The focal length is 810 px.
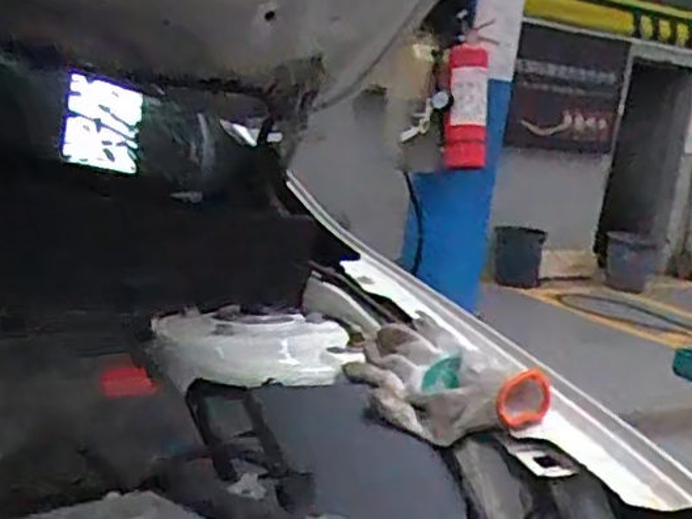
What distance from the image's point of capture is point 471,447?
0.70 meters

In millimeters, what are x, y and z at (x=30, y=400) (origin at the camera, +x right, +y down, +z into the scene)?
(-248, 111, 632)

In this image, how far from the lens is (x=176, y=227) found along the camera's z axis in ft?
3.51

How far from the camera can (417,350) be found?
0.81 m

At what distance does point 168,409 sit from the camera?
643mm

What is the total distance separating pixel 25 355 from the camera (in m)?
0.72

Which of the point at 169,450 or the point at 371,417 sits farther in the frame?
the point at 371,417

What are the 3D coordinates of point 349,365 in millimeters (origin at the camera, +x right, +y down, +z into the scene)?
(3, 106, 816)

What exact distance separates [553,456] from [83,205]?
659 mm

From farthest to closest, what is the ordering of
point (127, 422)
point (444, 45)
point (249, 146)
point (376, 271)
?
point (444, 45)
point (249, 146)
point (376, 271)
point (127, 422)

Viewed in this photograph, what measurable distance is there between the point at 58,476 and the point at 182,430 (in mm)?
102

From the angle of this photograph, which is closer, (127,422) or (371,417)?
(127,422)

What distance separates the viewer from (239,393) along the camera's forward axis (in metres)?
0.74

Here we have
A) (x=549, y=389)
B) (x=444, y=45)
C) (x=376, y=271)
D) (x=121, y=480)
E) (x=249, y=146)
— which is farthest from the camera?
(x=444, y=45)

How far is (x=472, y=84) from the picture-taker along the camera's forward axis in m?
2.78

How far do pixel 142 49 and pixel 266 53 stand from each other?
15.6 cm

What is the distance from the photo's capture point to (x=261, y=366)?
78.6 centimetres

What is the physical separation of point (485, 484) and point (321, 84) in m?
0.62

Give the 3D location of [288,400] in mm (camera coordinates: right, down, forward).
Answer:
(-52, 128, 739)

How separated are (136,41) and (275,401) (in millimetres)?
511

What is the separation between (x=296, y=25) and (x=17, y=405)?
0.60m

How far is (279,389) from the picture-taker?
2.439ft

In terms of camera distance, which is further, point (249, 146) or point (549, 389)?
point (249, 146)
